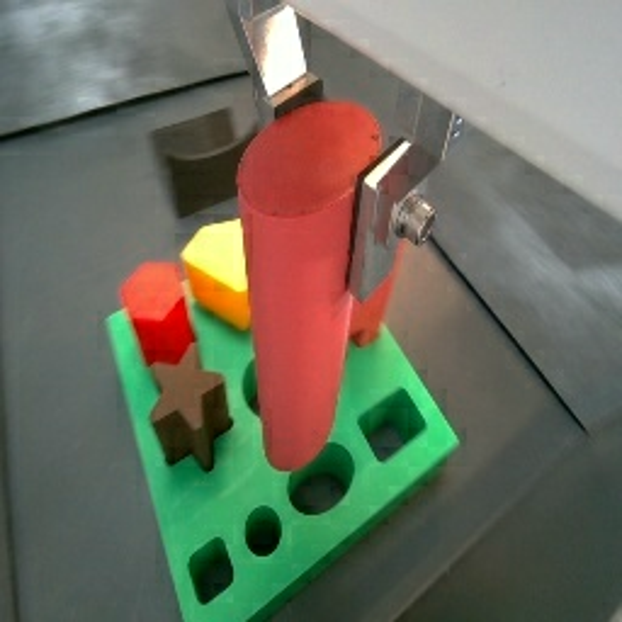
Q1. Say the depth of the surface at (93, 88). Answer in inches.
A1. Close to 22.8 inches.

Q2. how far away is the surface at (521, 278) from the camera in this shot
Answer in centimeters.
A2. It's about 43.3 centimeters away.

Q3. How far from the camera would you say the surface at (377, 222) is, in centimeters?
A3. The camera is 11.5 centimeters from the surface at (377, 222).

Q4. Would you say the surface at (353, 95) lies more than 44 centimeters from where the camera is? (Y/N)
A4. Y.

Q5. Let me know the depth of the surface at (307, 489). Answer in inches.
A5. 13.1 inches, roughly.

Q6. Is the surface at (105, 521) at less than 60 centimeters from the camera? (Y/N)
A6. Y.

